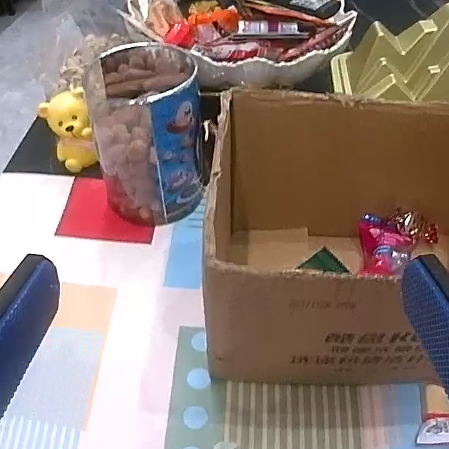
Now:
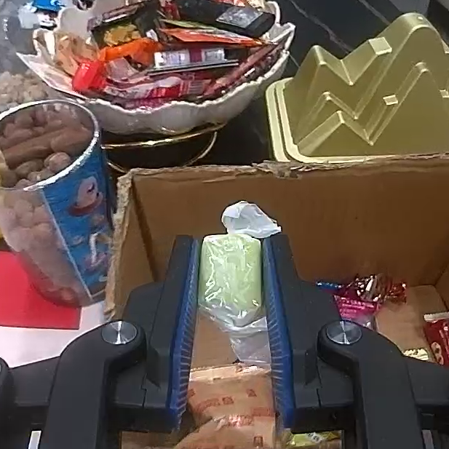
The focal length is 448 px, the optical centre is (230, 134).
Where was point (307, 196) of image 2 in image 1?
[365, 131]
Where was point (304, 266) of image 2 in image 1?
[355, 197]
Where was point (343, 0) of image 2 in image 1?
[399, 6]
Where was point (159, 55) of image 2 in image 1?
[242, 23]
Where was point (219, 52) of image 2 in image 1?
[293, 26]
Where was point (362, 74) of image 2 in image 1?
[412, 47]
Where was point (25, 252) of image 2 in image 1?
[115, 167]
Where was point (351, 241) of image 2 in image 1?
[396, 176]
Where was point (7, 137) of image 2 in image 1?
[112, 72]
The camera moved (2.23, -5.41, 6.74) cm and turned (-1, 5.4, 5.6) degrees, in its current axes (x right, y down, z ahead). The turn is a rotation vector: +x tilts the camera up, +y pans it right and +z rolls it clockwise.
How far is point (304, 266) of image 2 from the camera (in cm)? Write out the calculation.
Match in image 1: (355, 197)
Lens distortion: too large to triangulate
Depth ~ 29.4 cm
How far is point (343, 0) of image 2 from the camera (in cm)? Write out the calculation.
Match in image 1: (399, 6)
Lens distortion: too large to triangulate
Depth ~ 82.4 cm
